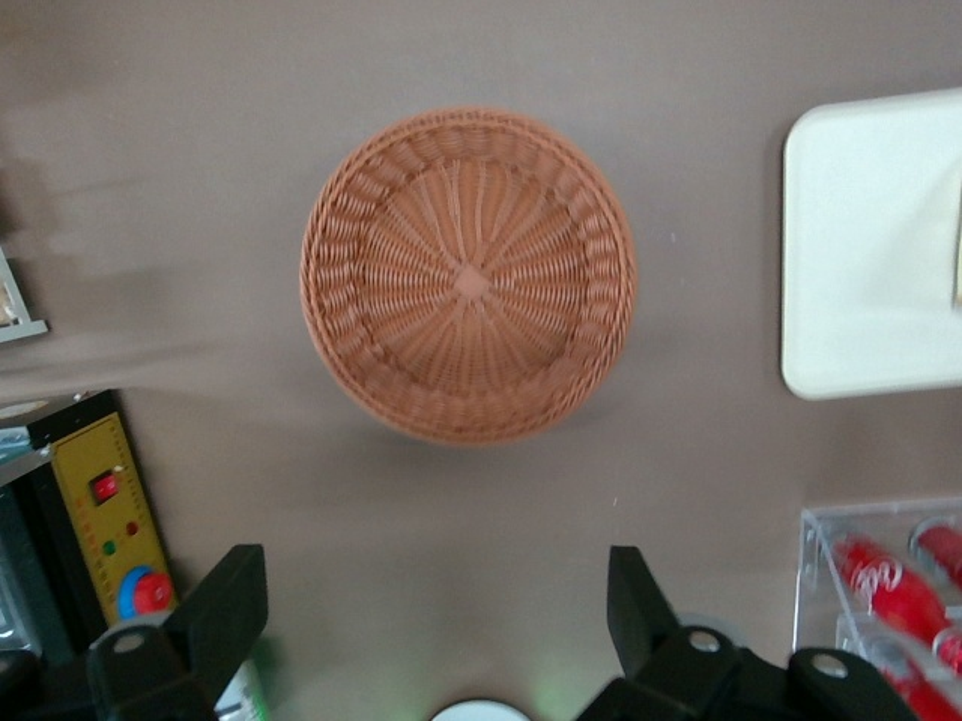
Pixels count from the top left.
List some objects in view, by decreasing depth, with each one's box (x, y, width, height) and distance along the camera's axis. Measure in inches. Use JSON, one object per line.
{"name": "clear plastic container", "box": [794, 499, 168, 208], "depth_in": 25.3}
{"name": "round wicker basket", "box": [301, 108, 335, 337], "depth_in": 21.6}
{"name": "white rectangular board", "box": [782, 90, 180, 310], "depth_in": 20.9}
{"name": "red soda bottle", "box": [831, 535, 131, 139], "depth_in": 20.8}
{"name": "yellow and black box", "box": [0, 391, 176, 273], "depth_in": 20.6}

